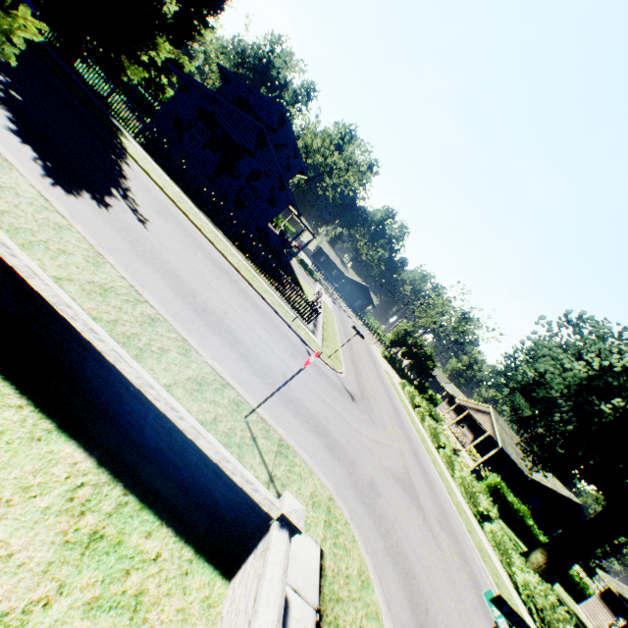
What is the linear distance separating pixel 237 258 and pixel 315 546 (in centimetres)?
1453

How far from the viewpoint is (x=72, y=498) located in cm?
349

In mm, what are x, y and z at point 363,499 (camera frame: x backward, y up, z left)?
(-9180, -5436, -1449)

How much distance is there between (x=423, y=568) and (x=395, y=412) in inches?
605

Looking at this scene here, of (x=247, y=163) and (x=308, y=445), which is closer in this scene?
(x=308, y=445)

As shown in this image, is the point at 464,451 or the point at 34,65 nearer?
the point at 34,65

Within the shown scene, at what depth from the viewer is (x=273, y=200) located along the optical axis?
24.7 m

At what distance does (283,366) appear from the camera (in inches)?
459

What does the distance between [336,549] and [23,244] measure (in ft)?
26.8

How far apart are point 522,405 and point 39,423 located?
1078 inches

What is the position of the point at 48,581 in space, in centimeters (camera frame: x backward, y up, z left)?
(-289, -246, 245)

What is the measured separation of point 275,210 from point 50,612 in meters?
24.8

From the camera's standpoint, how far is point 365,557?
23.1 feet

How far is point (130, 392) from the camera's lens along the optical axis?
4344 mm

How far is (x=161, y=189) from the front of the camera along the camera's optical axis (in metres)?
15.4

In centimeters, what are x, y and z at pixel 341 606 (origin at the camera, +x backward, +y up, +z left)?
(-543, -506, -48)

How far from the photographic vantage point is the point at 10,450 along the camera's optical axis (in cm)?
335

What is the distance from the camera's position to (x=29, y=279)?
4.10 meters

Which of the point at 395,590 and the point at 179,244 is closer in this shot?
the point at 395,590

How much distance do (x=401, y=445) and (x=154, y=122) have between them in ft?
85.2

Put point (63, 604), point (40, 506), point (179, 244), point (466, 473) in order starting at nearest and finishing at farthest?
point (63, 604) → point (40, 506) → point (179, 244) → point (466, 473)

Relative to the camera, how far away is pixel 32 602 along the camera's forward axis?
2.73 meters

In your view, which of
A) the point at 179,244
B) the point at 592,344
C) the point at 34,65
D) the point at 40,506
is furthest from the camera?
the point at 592,344
